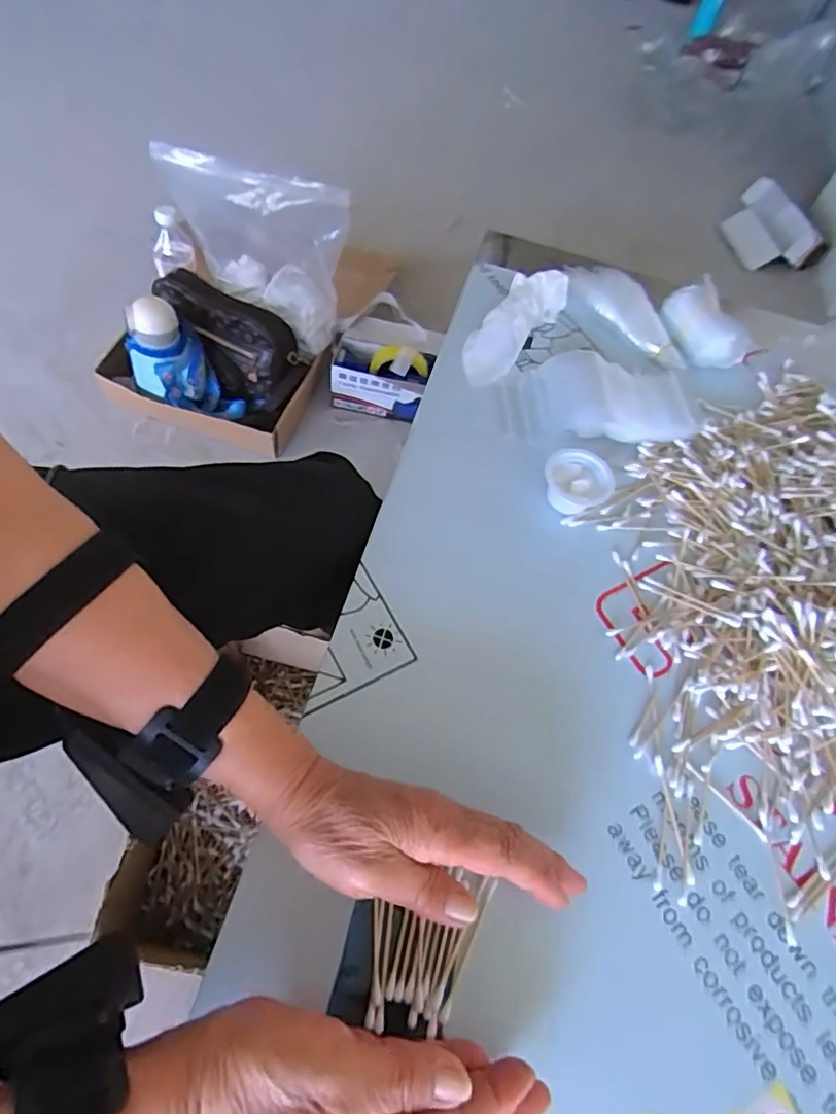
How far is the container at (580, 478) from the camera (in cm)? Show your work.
Opposite edges: (545, 482), (615, 482)
Physical size ~ 5.6 cm
Size in pixels = 615 - 545 = 70 px
Focal length ~ 580 px
Distance = focal length * physical size / size in pixels = 580 * 5.6 / 70 = 46.4 cm
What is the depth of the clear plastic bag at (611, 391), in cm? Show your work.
Opposite edges: (499, 391), (689, 401)
Physical size ~ 16.7 cm
Size in pixels = sqrt((689 - 499)**2 + (401 - 391)**2) = 190 px
Distance = focal length * physical size / size in pixels = 580 * 16.7 / 190 = 51.0 cm
